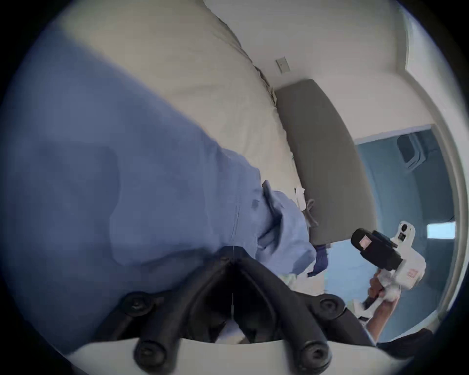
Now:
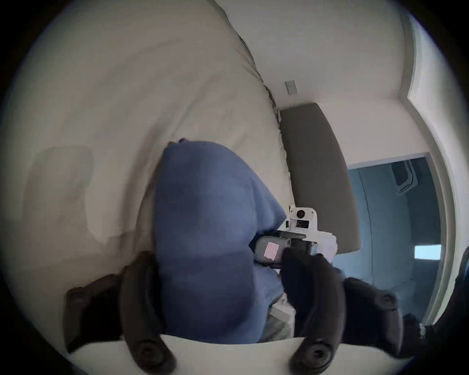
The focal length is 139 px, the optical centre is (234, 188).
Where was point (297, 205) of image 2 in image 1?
[303, 187]
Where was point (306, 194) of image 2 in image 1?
[312, 174]
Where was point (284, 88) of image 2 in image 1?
[276, 66]
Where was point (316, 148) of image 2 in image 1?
[318, 124]
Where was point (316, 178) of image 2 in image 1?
[321, 156]
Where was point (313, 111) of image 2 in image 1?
[310, 88]
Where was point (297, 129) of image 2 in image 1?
[295, 107]
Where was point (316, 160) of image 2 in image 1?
[319, 137]
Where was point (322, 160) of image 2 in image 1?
[326, 136]
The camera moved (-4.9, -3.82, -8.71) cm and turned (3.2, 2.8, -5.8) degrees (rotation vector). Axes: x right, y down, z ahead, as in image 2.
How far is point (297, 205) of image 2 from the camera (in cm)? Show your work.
Match in image 1: (303, 187)
Lens distortion: too large to triangulate
Depth ≈ 97.3 cm
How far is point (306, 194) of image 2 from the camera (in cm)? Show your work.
Match in image 1: (312, 174)
Lens distortion: too large to triangulate
Depth ≈ 96.4 cm
